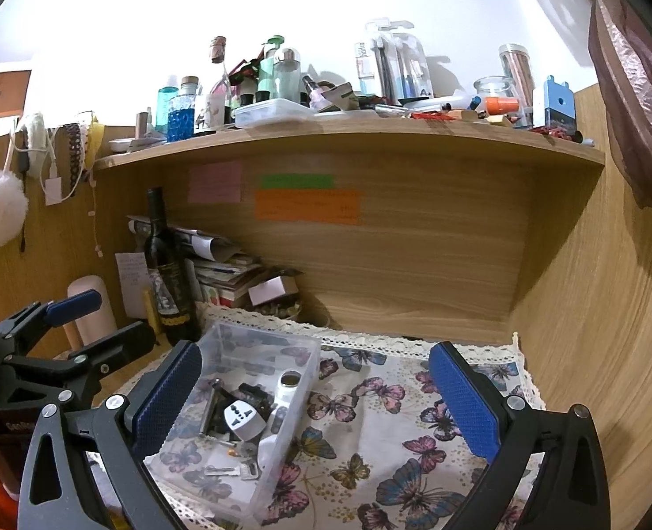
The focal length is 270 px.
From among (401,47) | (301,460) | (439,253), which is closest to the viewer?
(301,460)

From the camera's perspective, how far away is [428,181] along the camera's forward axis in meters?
0.423

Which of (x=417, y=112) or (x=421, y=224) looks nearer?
(x=417, y=112)

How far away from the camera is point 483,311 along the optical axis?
0.459m

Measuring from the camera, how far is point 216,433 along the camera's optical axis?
9.99 inches

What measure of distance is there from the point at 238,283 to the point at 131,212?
11.72 inches

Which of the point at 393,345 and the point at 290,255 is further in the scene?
the point at 290,255

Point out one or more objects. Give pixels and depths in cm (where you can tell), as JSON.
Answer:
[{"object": "butterfly-print cloth", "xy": [401, 475], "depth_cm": 22.3}, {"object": "wood wall", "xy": [599, 329]}, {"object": "white travel adapter", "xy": [240, 419], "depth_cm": 25.2}, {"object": "clear plastic box", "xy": [295, 413]}, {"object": "dark wine bottle", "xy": [169, 276], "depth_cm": 40.6}]

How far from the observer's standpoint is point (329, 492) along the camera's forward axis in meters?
0.207

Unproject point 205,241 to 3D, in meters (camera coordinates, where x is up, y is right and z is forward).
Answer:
(0.041, -0.208, 0.437)

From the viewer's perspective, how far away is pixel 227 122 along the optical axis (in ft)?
1.056

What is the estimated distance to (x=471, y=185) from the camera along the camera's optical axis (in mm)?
403

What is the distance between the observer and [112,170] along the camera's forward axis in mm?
400

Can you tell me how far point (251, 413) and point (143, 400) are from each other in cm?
23.2

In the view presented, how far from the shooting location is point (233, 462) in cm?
23.3

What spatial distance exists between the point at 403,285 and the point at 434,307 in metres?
0.075

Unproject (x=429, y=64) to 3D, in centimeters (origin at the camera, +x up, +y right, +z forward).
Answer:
(35.9, 18.9, 36.6)

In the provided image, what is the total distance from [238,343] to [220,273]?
0.140m
